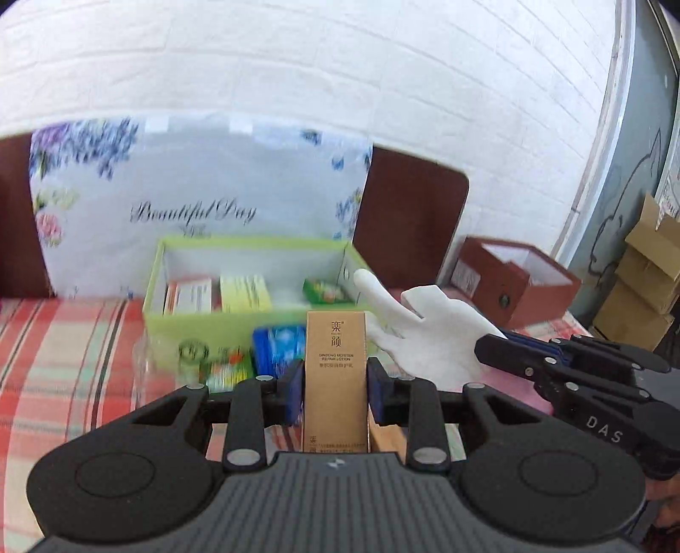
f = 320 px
Quick one: the light green box at (254,244) or the flowered pillow at (199,191), which is farther out from the camera? Answer in a sentence. Answer: As for the flowered pillow at (199,191) and the light green box at (254,244), the farther away is the light green box.
please estimate depth for the white brick wall at (340,64)
(Unit: centimetres) Answer in a sentence. Answer: In this image, the depth of the white brick wall at (340,64) is roughly 34.8 centimeters.
What's the range from the camera to the spot at pixel (566,239), in centimetres? Answer in a sentence. Answer: The spot at pixel (566,239) appears at a camera distance of 74.8 centimeters.
Say the depth of the tall lotion box at (335,374). (Unit: centimetres) Answer in a sentence. Answer: The tall lotion box at (335,374) lies at roughly 13.4 centimeters from the camera.
